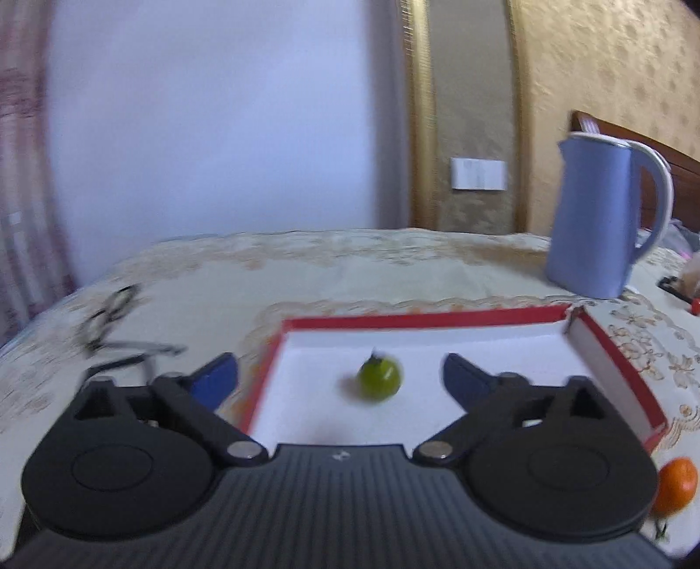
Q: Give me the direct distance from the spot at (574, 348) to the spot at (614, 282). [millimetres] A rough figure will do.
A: Around 185 mm.
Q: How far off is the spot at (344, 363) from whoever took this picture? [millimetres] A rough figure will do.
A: Around 294 mm.
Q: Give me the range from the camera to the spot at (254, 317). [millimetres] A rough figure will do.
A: Around 383 mm.
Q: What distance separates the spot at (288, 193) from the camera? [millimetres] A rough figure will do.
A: Around 924 mm.
